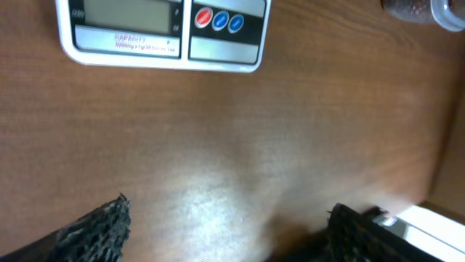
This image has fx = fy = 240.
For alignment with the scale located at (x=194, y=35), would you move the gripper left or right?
Left.
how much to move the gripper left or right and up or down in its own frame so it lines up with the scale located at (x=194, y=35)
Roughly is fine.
Left: 3 cm, up: 6 cm.
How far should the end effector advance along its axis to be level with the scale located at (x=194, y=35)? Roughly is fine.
12 cm.
